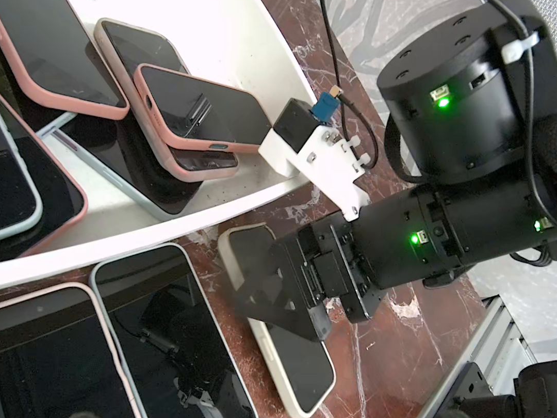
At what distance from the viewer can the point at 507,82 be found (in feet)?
0.535

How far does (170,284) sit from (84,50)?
0.185 m

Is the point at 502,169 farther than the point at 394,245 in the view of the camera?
No

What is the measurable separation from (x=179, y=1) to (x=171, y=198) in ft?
0.788

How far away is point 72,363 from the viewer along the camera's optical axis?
0.191 meters

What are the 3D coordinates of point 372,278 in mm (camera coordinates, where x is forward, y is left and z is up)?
(234, -63, -44)

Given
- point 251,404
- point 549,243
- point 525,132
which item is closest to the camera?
point 525,132

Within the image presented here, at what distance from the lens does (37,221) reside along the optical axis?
19.7 centimetres

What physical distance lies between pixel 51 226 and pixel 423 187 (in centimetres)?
22.8

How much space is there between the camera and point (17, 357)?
0.580 ft

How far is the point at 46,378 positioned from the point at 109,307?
50mm

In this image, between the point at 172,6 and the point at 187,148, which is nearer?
the point at 187,148

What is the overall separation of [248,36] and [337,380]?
34.4 centimetres

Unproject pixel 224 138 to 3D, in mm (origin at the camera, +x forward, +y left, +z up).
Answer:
(308, 48, 57)

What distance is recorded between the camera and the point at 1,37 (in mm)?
221

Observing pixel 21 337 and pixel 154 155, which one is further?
pixel 154 155

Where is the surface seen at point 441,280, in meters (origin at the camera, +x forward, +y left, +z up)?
(0.227, -0.105, -0.044)

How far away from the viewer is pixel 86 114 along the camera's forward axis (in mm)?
244

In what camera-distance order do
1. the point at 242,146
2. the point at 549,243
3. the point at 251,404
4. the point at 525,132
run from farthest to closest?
the point at 242,146 → the point at 251,404 → the point at 549,243 → the point at 525,132

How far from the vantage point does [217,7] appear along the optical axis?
1.303 ft

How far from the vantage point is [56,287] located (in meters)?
0.203

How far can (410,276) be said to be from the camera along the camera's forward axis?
22.4 cm

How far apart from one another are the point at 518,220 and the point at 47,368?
267mm
